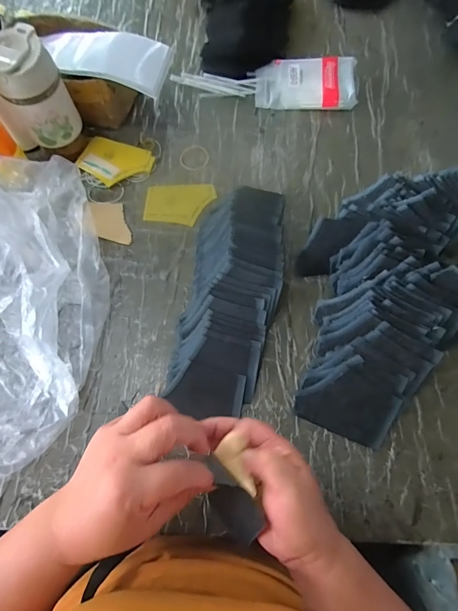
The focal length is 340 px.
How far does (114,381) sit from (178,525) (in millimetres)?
175

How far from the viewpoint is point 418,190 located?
17.72 inches

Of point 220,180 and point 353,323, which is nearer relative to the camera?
point 353,323

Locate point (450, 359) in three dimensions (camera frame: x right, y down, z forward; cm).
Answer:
(26.8, 6.5, 41.6)

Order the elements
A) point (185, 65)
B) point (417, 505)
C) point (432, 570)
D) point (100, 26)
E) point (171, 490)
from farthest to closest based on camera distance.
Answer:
point (185, 65), point (100, 26), point (432, 570), point (417, 505), point (171, 490)

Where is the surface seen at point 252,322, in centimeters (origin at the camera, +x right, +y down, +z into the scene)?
(3.0, 2.1, 42.7)

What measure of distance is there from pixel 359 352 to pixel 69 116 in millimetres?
509

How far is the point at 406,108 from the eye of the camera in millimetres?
585

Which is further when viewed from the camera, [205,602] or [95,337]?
[95,337]

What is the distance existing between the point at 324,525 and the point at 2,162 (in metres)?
0.574

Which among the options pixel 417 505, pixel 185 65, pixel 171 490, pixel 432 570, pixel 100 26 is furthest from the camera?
pixel 185 65

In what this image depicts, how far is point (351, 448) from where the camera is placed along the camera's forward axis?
0.385m

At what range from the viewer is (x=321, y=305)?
42.7cm

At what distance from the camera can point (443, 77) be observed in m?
0.594

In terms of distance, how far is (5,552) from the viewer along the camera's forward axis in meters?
0.258

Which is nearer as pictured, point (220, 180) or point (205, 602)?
point (205, 602)

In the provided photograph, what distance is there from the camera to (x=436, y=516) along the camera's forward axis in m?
0.357

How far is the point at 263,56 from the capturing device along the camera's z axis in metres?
0.607

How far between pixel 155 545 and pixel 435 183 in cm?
56.7

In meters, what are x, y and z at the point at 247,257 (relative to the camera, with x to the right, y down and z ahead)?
(0.023, -0.061, 0.435)

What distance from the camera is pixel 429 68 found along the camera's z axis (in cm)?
60.4

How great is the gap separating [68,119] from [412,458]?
2.049 ft

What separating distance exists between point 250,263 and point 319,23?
22.00 inches
